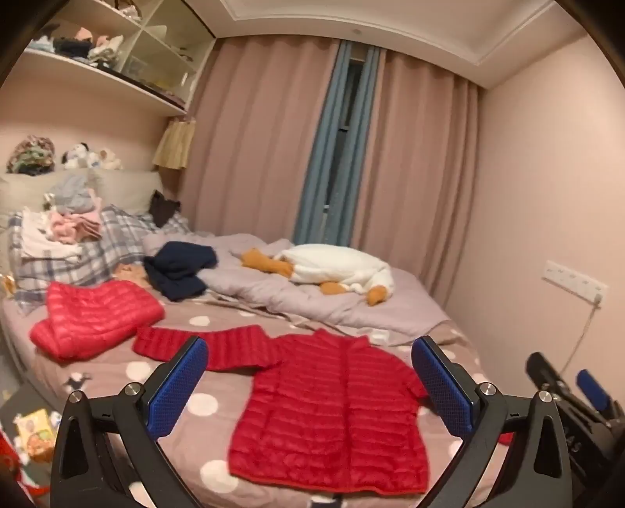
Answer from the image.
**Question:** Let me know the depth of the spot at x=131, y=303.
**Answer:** Approx. 55.5 cm.

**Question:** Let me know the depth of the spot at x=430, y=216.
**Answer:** Approx. 149.5 cm.

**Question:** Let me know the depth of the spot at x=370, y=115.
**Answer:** Approx. 139.7 cm.

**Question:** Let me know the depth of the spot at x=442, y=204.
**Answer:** Approx. 149.4 cm.

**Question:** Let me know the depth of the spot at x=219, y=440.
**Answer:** Approx. 33.6 cm.

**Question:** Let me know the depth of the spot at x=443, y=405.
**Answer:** Approx. 7.8 cm.

